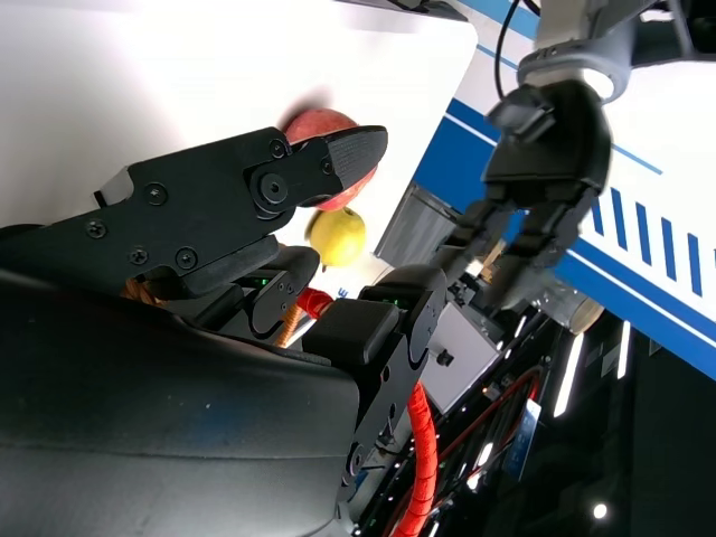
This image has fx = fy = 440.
[request] Find the depth of pixel column 374, row 500.
(A) 492.3 cm
(B) 243.9 cm
(C) 346.5 cm
[reply] (A) 492.3 cm
[request] Estimate the distance that separates pixel column 424, row 130 and pixel column 374, row 500.
(A) 2134.7 cm
(B) 508.0 cm
(C) 4375.9 cm
(D) 1041.4 cm
[reply] (B) 508.0 cm
[request] How far is pixel column 424, row 130 from me, looking through this camera?
(A) 67.6 cm
(B) 114.3 cm
[reply] (A) 67.6 cm
[request] Compared with pixel column 687, row 477, is pixel column 144, row 203 closer to the camera?
(A) No
(B) Yes
[reply] (B) Yes
[request] How distant is pixel column 676, row 481 from pixel column 177, row 17?
(A) 360.2 cm
(B) 650.7 cm
[reply] (A) 360.2 cm
